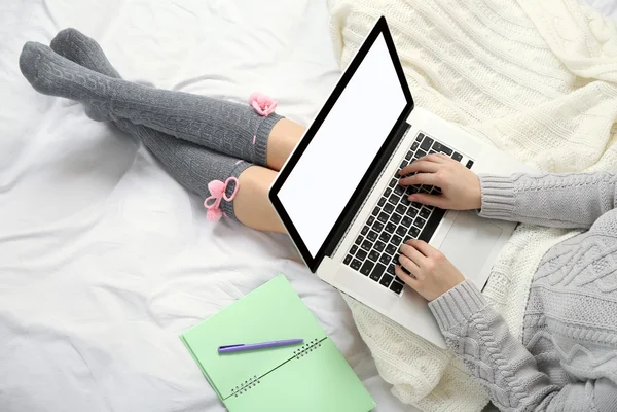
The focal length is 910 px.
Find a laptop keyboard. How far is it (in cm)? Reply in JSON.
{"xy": [397, 221], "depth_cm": 146.3}
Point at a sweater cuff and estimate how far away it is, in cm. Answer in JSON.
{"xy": [457, 305], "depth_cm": 140.2}
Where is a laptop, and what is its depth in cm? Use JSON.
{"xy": [370, 196], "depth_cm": 146.7}
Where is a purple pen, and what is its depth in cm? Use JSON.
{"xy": [257, 345], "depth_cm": 152.4}
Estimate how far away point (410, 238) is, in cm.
146.1
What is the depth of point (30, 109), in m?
1.669
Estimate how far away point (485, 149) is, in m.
1.519
